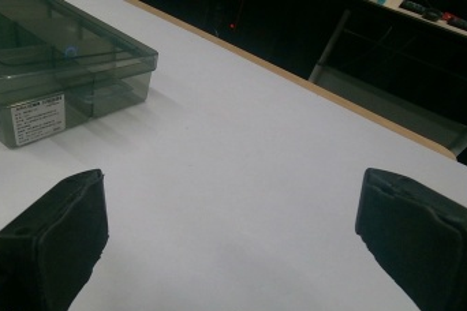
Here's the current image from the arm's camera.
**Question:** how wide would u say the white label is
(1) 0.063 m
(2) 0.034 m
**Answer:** 2

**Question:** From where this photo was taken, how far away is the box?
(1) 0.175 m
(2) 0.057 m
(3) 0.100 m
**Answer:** 1

